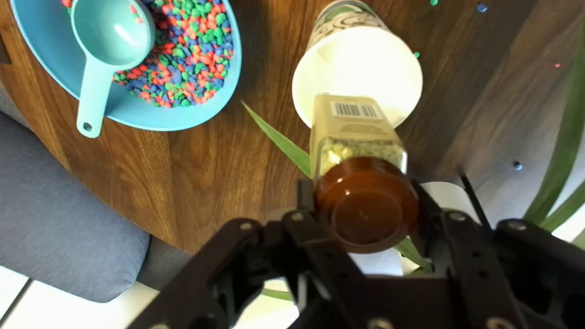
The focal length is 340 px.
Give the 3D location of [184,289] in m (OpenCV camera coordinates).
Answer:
(-0.029, 0.032, 0.088)

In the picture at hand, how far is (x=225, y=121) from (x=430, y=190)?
0.916 ft

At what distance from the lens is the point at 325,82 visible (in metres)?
0.222

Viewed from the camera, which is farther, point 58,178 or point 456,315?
point 58,178

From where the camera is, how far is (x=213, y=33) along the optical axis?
0.274 m

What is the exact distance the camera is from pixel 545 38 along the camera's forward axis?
31.9cm

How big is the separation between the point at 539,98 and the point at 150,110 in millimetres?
407

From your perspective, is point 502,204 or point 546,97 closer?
point 546,97

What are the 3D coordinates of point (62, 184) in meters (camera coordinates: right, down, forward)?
(-0.889, 0.071, 1.283)

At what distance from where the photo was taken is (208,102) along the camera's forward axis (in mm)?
319

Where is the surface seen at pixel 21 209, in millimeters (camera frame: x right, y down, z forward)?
(-959, 151, 1178)

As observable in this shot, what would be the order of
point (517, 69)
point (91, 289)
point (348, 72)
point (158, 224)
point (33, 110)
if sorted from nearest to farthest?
1. point (348, 72)
2. point (517, 69)
3. point (33, 110)
4. point (158, 224)
5. point (91, 289)

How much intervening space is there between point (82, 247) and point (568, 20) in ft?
4.974

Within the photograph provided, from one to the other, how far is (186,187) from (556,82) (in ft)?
1.509

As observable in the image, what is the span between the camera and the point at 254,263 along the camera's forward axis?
114 mm

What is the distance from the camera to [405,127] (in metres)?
0.393

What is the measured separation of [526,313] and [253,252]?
0.076m

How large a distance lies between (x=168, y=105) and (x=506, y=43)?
0.334 metres

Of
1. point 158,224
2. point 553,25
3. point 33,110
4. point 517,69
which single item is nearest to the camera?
point 553,25

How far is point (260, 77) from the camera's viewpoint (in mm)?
357

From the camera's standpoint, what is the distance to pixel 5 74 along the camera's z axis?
37.0 centimetres

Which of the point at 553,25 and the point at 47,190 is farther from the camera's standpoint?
the point at 47,190

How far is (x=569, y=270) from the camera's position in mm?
97
